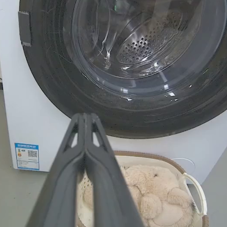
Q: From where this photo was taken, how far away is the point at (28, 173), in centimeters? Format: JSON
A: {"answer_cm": 67.5}
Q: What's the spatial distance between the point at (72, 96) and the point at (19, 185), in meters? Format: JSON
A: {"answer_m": 0.367}
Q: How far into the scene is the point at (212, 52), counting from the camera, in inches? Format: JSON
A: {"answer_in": 18.8}
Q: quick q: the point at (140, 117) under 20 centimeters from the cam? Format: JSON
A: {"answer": false}
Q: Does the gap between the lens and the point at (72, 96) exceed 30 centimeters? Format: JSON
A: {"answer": true}
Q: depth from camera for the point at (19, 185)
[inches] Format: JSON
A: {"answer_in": 24.9}
